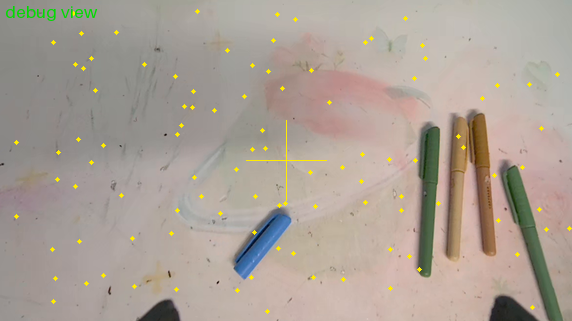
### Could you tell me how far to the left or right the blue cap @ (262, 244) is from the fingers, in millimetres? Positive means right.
-56

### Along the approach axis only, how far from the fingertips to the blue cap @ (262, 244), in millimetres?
146

